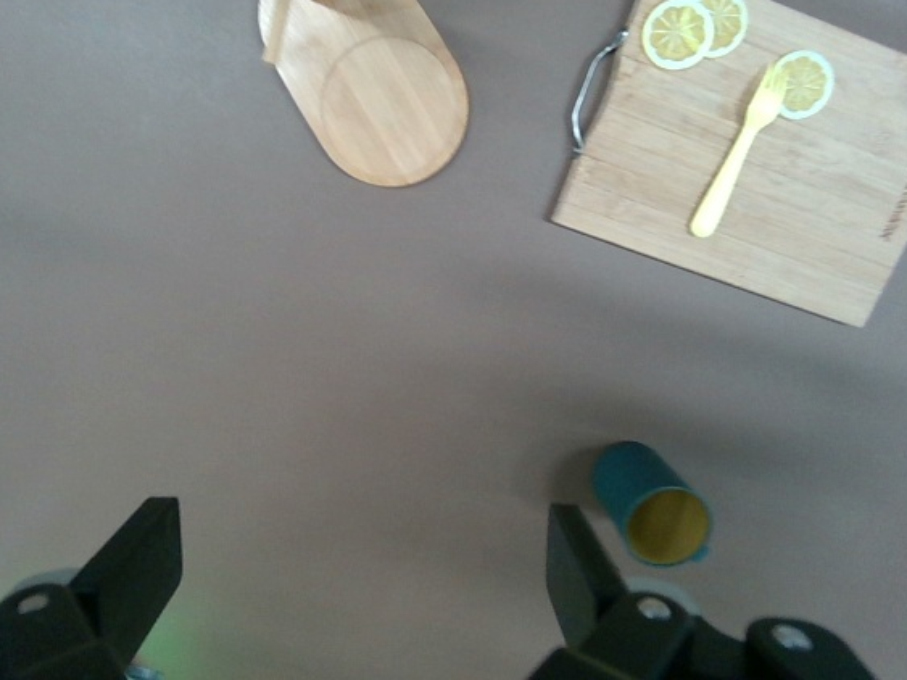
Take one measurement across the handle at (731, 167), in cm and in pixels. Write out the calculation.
Physical size: about 10.4 cm
Endpoints: (698, 235), (751, 129)
Size in pixels = sqrt((751 - 698)^2 + (235 - 129)^2) = 119 px
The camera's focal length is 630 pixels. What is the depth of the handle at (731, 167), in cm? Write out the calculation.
Distance = focal length * physical size / size in pixels = 630 * 10.4 / 119 = 55.1 cm
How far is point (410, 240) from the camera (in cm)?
58.7
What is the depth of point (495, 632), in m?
0.69
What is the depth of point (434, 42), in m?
0.54
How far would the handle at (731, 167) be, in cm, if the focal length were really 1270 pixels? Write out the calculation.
Distance = focal length * physical size / size in pixels = 1270 * 10.4 / 119 = 111.0 cm
